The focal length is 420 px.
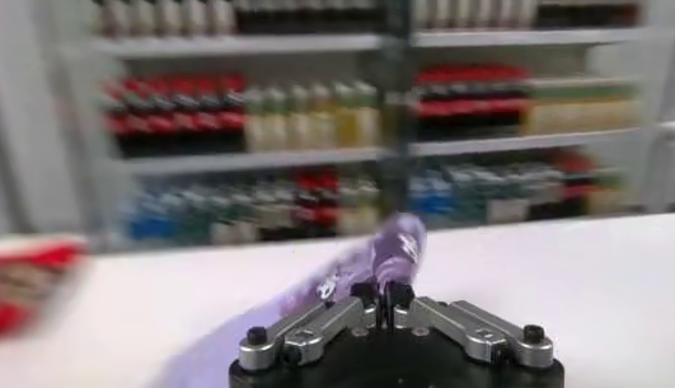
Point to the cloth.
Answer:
(394, 251)

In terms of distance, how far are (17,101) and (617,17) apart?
2.399 metres

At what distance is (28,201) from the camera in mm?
2007

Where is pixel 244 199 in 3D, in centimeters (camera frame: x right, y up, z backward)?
(-31.3, -1.7, -143.9)

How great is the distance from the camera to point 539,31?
54.17 inches

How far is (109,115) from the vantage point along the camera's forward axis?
1300 millimetres

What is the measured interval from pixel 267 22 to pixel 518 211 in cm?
110.1

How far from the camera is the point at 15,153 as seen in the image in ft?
6.308

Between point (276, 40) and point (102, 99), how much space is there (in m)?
0.560

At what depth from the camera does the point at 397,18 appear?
119.2cm

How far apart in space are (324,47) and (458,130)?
21.42 inches

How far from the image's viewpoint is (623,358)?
391 millimetres

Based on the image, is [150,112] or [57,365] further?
[150,112]

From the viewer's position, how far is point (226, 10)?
49.07 inches

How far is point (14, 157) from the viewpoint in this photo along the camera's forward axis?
192.8 cm

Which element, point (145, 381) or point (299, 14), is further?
point (299, 14)

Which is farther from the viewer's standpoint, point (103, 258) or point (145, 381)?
point (103, 258)

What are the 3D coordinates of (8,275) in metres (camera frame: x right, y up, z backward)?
(-0.404, -0.100, -0.530)
